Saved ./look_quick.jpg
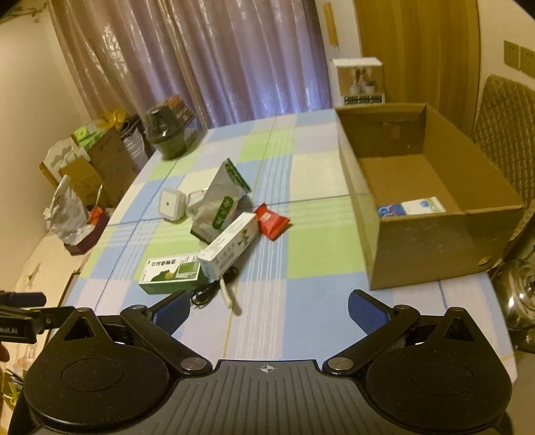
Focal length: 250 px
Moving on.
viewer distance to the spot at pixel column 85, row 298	415 millimetres
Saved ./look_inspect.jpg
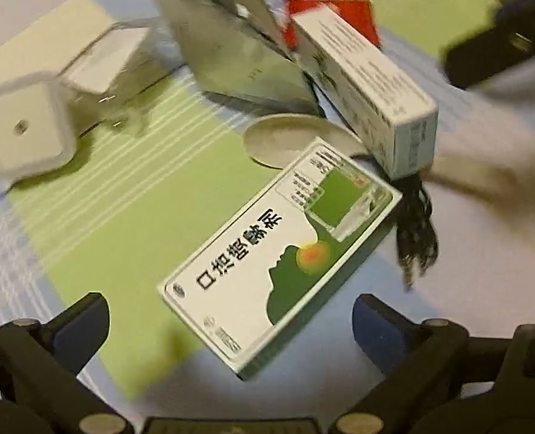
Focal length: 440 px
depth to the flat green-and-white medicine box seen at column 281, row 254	198 millimetres
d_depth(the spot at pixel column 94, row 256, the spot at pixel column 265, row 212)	33 millimetres
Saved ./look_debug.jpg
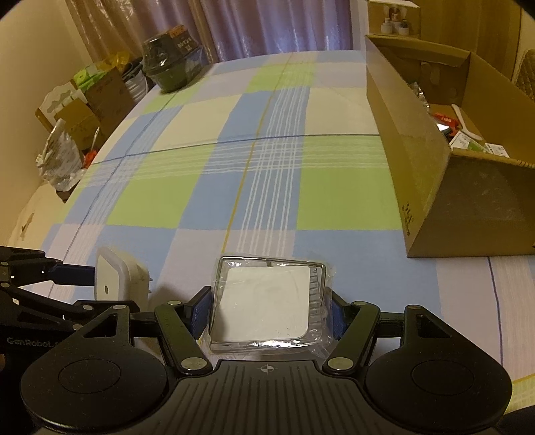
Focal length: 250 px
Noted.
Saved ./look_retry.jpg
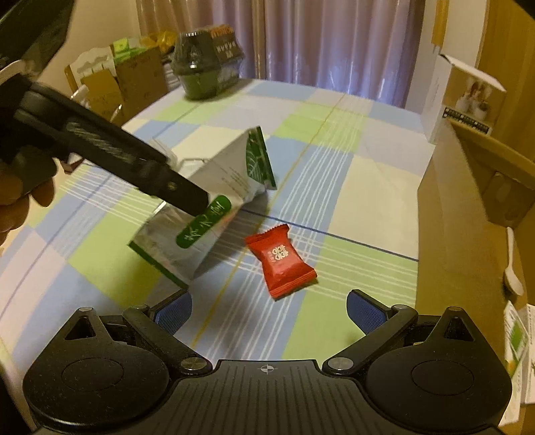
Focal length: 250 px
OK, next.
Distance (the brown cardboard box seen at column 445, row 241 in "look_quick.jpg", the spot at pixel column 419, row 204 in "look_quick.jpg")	147 millimetres
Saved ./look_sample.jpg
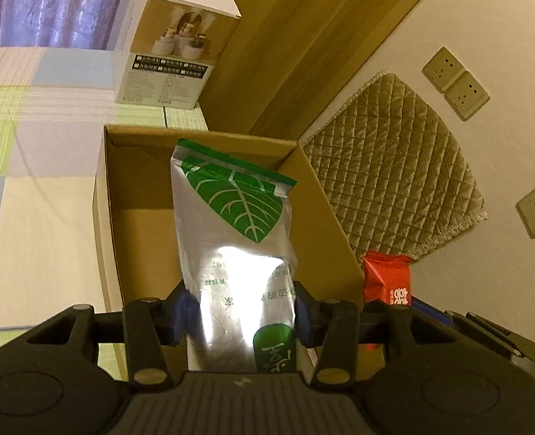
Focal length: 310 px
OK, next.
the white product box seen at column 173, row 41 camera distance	353 millimetres
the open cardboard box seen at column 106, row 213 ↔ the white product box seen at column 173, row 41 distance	279 millimetres
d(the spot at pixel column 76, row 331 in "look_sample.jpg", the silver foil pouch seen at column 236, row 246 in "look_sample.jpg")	80 millimetres
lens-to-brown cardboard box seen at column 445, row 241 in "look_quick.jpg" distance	232 millimetres
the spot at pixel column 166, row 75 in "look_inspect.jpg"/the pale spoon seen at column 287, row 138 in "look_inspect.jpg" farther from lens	The spot at pixel column 166, row 75 in "look_inspect.jpg"
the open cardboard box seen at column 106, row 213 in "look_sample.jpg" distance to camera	196 millimetres
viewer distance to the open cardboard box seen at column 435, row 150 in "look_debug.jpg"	138 millimetres
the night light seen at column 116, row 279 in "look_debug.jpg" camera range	168 millimetres
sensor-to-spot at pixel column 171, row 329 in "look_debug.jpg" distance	75 millimetres
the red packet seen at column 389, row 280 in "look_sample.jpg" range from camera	200 millimetres
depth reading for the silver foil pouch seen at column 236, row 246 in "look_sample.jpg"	139 millimetres
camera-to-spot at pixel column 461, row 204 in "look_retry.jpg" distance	164 millimetres
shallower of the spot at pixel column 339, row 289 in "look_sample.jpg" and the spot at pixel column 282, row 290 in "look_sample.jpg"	The spot at pixel column 282, row 290 in "look_sample.jpg"
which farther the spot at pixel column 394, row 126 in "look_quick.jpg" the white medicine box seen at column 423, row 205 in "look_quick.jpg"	The spot at pixel column 394, row 126 in "look_quick.jpg"
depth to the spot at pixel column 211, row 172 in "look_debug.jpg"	349 millimetres
